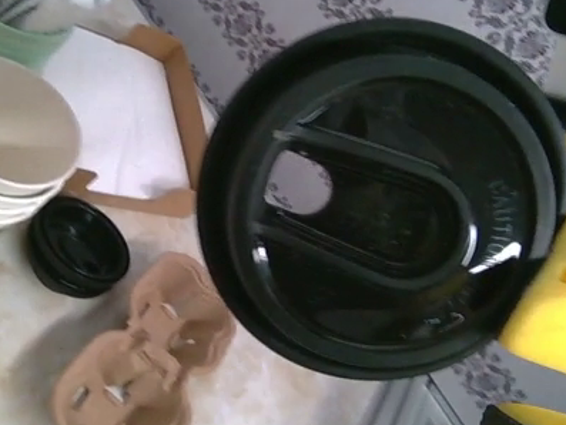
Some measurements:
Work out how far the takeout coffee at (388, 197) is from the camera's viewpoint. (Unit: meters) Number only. 0.131
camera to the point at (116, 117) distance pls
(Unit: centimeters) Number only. 56.9
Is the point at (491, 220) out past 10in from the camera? no
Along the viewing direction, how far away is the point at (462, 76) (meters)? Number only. 0.123
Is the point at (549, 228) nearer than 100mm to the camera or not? no
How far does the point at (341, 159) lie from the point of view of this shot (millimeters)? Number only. 129
